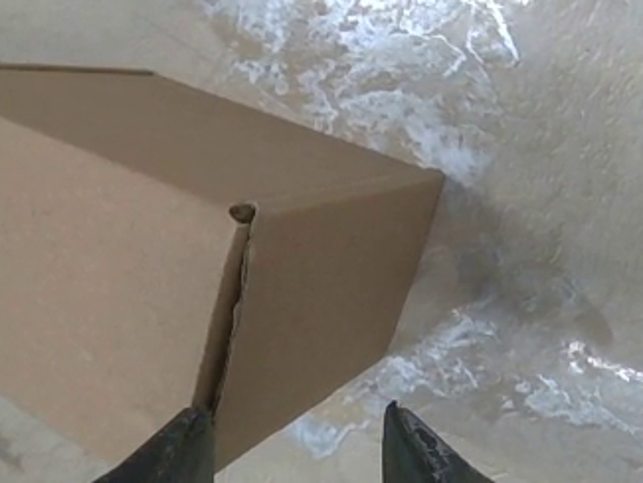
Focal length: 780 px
What's the remaining forward stroke to the box at x=133, y=248?
About 24 mm.
In the left-right direction, how far is the box at x=133, y=248 from the fingers?
Left: 30 mm.
